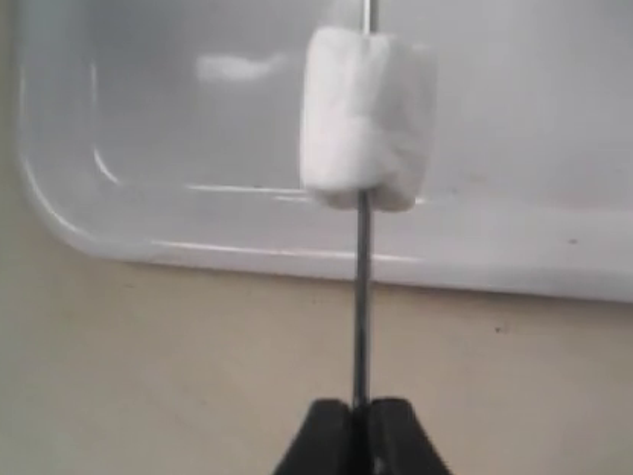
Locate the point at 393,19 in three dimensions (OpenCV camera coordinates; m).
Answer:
(0.018, -0.050, 0.174)

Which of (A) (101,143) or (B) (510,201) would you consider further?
(A) (101,143)

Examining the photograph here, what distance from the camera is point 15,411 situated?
23.1 cm

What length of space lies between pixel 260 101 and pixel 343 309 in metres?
0.056

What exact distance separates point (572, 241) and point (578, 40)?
42mm

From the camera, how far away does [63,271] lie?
221 millimetres

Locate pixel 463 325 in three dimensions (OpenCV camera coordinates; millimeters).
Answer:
(34, 20, 169)

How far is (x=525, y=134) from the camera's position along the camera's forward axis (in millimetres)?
161

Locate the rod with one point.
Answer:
(362, 303)

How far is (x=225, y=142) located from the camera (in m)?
0.194

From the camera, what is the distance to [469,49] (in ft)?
0.544

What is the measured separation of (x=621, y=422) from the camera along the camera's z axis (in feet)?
0.506

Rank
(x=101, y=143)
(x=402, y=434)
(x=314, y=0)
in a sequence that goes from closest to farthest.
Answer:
1. (x=402, y=434)
2. (x=314, y=0)
3. (x=101, y=143)

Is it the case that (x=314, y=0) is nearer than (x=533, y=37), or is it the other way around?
(x=533, y=37)

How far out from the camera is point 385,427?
0.103 m

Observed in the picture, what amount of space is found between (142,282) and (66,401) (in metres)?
0.045

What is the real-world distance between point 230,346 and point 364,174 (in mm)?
109

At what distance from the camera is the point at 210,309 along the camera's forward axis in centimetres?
19.9
